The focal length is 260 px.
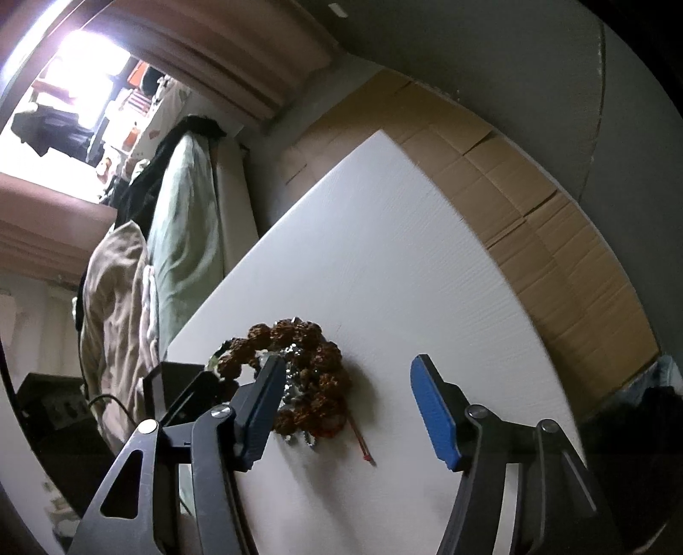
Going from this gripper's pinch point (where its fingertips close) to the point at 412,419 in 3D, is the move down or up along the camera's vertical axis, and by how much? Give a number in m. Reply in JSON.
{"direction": "down", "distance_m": 0.034}

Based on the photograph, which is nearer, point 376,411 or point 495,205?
point 376,411

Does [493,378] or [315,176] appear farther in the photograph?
[315,176]

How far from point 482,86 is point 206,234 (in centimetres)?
81.9

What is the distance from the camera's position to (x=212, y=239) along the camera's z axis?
637 millimetres

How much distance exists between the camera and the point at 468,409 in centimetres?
7.4

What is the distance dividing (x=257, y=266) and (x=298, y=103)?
4.367ft

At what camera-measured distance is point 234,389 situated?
0.163 metres

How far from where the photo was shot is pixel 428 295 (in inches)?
5.64

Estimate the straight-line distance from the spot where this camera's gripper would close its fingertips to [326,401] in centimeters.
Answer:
3.7

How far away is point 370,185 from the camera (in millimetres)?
181

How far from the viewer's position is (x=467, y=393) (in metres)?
0.120

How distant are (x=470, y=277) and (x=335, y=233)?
0.341 feet

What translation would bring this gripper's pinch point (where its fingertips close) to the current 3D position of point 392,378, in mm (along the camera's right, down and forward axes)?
(26, 13, 18)

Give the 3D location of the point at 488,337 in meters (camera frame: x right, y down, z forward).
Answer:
(0.073, 0.022, 0.119)

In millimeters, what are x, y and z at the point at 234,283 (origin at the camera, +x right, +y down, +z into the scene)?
(-117, -11, 263)

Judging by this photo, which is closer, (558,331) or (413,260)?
(413,260)

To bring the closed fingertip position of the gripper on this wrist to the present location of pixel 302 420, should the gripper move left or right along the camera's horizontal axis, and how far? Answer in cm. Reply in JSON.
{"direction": "left", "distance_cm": 2.7}

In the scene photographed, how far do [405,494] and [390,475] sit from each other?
1.7cm

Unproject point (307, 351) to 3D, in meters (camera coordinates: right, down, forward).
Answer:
(-0.023, 0.035, 0.158)

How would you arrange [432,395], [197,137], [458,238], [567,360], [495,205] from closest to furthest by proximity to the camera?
[432,395]
[458,238]
[567,360]
[495,205]
[197,137]

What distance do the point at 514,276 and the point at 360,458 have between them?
50.3 centimetres

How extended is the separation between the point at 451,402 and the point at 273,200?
1080 mm

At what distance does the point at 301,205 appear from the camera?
0.223 m

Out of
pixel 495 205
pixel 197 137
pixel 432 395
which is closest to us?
pixel 432 395

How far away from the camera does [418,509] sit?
11.6 cm

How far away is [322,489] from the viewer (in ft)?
0.515
